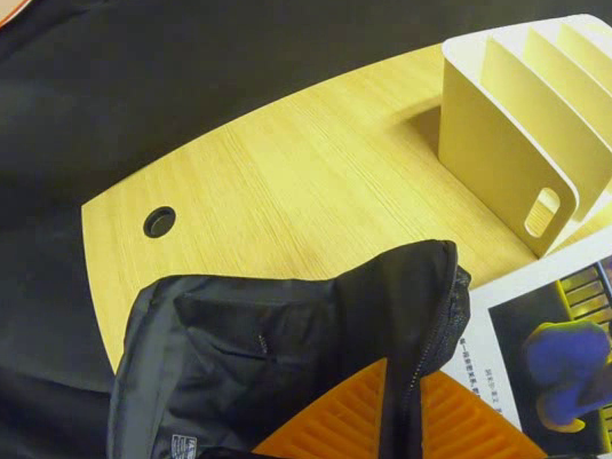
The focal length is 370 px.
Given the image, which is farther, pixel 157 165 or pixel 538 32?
pixel 157 165

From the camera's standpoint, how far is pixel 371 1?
0.486 m

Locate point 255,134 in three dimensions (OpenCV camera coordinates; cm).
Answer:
(-9.1, -17.9, 59.8)

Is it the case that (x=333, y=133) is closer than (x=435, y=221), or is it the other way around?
(x=435, y=221)

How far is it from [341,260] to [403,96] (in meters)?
0.361

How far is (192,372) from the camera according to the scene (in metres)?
0.335

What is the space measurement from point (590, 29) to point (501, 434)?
0.577m

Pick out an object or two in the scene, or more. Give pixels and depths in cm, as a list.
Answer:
- black schoolbag (240,354): 35.1 cm
- white bookshelf (549,125): 33.3 cm
- wooden table (310,172): 52.7 cm

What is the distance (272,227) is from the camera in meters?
0.486

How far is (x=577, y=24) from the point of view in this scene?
33.4cm

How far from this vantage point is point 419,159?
49.9 centimetres

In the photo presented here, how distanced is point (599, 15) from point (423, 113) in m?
0.624

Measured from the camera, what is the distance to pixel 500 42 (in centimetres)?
33.8

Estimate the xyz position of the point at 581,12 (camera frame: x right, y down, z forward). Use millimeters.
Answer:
(614, -612, 541)

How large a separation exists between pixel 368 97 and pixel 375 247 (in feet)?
1.086

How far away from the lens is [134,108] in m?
0.496

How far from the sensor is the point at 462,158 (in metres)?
0.429

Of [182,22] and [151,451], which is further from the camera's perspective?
[182,22]
